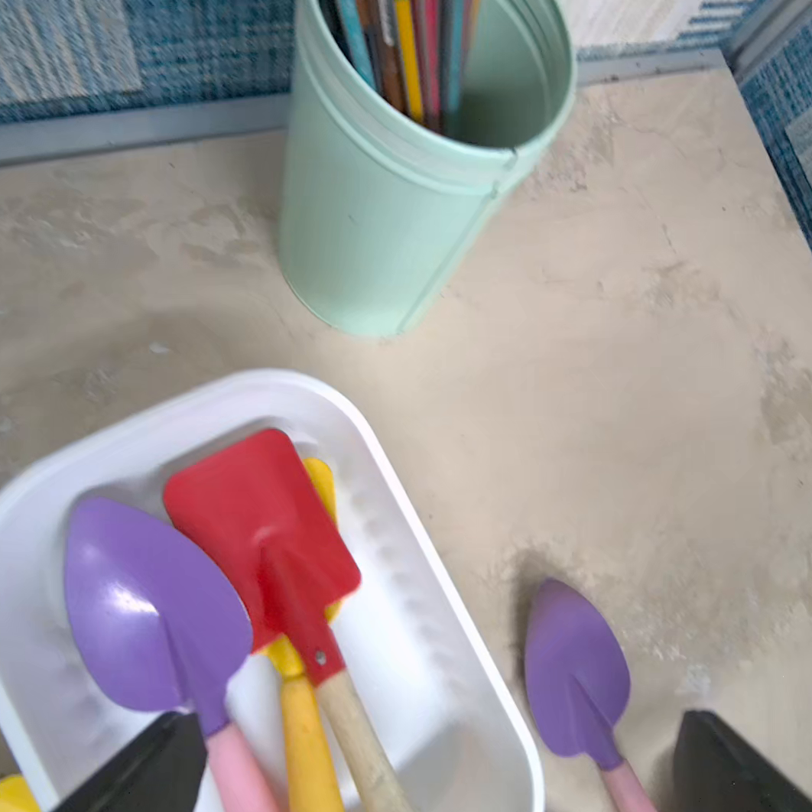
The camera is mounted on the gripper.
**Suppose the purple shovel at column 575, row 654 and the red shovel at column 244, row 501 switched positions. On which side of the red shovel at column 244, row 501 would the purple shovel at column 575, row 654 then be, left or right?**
left

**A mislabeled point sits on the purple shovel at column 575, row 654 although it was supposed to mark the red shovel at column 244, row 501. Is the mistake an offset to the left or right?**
right

